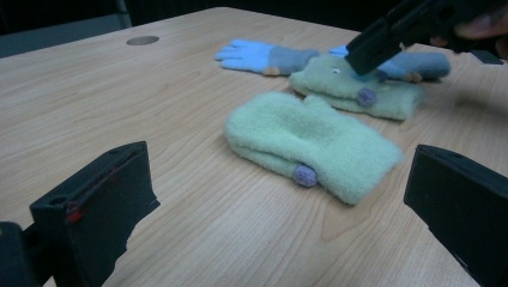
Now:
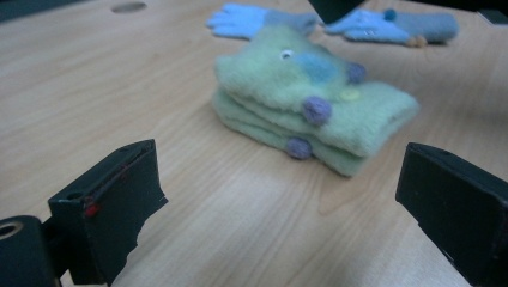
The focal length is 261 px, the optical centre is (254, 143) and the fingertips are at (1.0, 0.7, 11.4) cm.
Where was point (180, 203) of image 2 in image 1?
[186, 226]
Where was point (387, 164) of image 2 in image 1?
[388, 193]
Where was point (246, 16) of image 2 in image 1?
[252, 50]
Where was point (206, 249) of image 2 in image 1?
[212, 272]
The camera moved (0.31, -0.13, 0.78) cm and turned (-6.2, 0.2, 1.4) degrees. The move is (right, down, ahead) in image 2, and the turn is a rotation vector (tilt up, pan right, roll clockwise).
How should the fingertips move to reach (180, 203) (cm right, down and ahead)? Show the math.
In image 1: (186, 226)
Lens distortion: small
Corrected for the turn = (186, 226) rotated by (6.2, -0.2, -1.4) degrees = (189, 197)
Parallax in x = 189 - 180 = 9 px, too small to triangulate
Estimated depth ≈ 14.2 cm
Right of the camera = (x - centre x) · depth / focal length = (180 - 254) · 14.2 / 261 = -4.0 cm
Down from the camera = (y - centre y) · depth / focal length = (203 - 143) · 14.2 / 261 = 3.3 cm
Offset = (right, down, depth) - fingertips = (-4.0, 3.3, 14.2) - (1.0, 0.7, 11.4) = (-5.0, 2.6, 2.8) cm
Would the fingertips close on that exact spot? no
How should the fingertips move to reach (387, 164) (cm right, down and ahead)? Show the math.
In image 1: (388, 193)
Lens distortion: small
Corrected for the turn = (388, 193) rotated by (6.2, -0.2, -1.4) degrees = (386, 161)
Parallax in y = 161 - 164 = -3 px, too small to triangulate
Estimated depth ≈ 15.8 cm
Right of the camera = (x - centre x) · depth / focal length = (387 - 254) · 15.8 / 261 = 8.1 cm
Down from the camera = (y - centre y) · depth / focal length = (164 - 143) · 15.8 / 261 = 1.3 cm
Offset = (right, down, depth) - fingertips = (8.1, 1.3, 15.8) - (1.0, 0.7, 11.4) = (7.1, 0.6, 4.4) cm
Would the fingertips close on that exact spot? no
